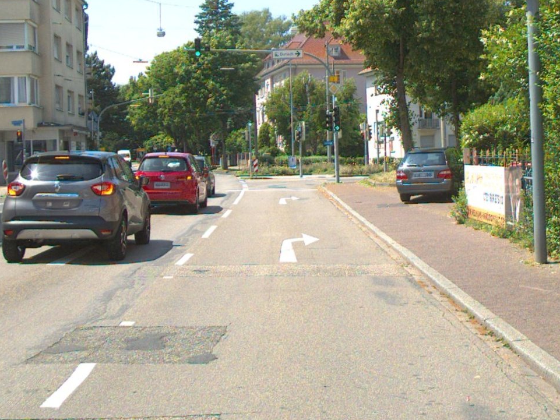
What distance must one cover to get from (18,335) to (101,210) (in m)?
5.21

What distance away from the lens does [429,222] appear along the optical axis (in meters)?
20.2

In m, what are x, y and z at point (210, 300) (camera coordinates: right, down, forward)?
(-0.75, 0.93, 10.30)

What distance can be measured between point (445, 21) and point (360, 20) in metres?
3.34

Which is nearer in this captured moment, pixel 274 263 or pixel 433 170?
pixel 274 263

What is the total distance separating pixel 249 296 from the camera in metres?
10.5

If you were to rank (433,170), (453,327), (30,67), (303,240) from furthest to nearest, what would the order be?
(30,67) > (433,170) > (303,240) > (453,327)

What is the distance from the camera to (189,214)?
85.7 ft

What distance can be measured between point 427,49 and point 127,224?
76.4 ft

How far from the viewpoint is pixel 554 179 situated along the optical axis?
12083mm

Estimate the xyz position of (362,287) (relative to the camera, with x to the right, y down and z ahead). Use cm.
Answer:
(97, 87, 1116)

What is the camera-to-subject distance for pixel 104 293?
10.9m

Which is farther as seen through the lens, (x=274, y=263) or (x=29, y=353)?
(x=274, y=263)

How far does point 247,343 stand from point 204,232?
11976mm

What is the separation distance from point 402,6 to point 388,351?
30.0 metres

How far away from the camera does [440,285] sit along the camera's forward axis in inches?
443

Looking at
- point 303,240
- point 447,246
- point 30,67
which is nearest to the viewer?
point 447,246

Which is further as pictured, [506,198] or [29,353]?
[506,198]

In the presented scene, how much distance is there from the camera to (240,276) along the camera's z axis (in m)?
12.3

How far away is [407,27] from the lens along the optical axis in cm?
3664

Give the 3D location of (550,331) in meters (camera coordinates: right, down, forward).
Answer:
(2.28, 0.97, 7.86)

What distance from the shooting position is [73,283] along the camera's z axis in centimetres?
1192

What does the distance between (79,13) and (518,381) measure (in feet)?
216
